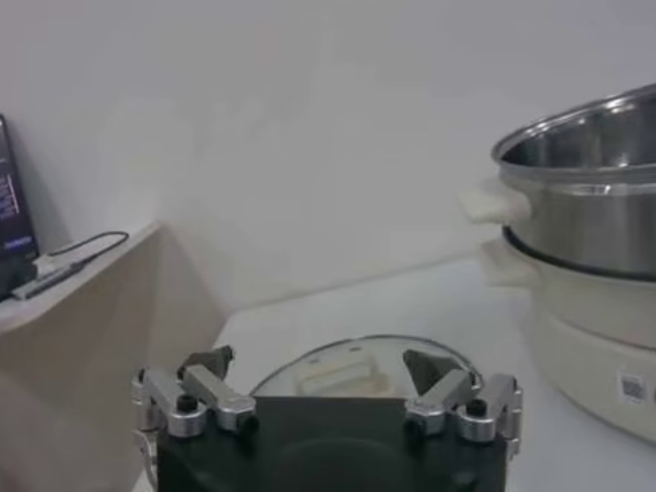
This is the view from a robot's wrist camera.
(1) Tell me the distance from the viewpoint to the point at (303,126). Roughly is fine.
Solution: 69 centimeters
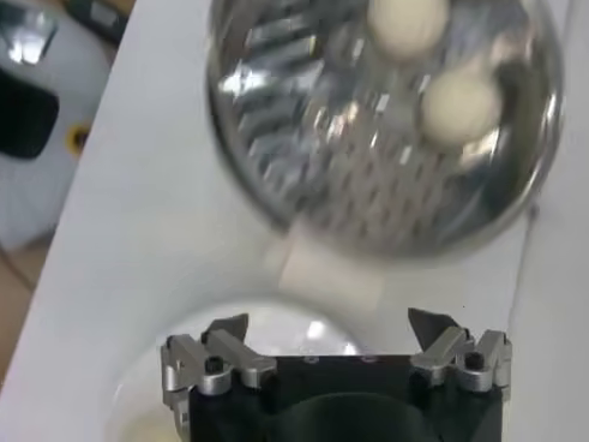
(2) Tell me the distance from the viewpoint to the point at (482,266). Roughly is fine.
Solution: 54 centimeters
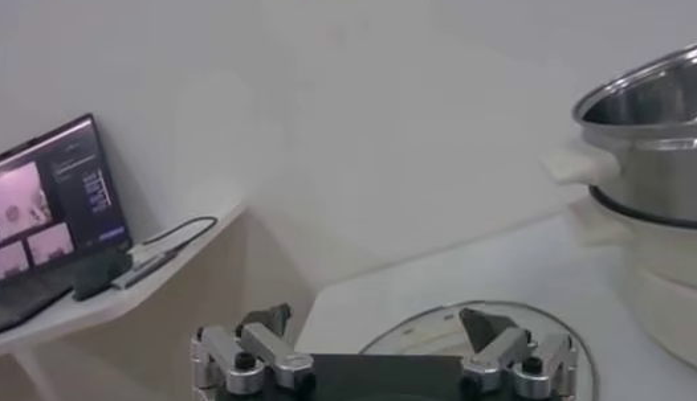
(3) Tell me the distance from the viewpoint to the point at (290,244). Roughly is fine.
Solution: 80 centimeters
